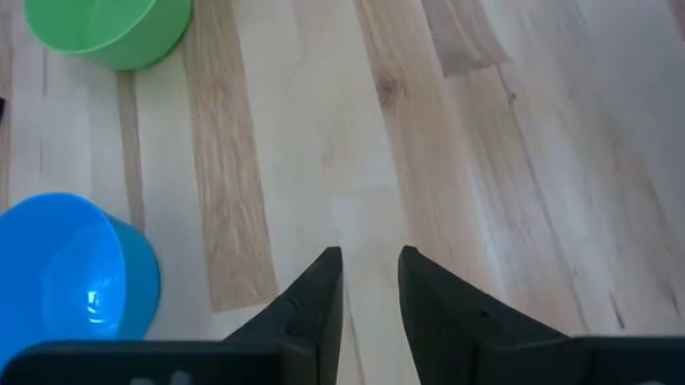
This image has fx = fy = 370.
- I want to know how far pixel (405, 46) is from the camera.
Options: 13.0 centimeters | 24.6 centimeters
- 24.6 centimeters
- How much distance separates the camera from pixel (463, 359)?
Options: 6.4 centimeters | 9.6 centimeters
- 6.4 centimeters
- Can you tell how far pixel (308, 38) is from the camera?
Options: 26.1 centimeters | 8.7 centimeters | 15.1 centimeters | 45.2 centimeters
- 26.1 centimeters
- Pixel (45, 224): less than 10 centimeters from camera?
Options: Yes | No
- No
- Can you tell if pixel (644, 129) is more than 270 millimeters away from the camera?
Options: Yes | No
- No
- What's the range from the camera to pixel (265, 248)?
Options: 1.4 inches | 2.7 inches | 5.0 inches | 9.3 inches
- 9.3 inches
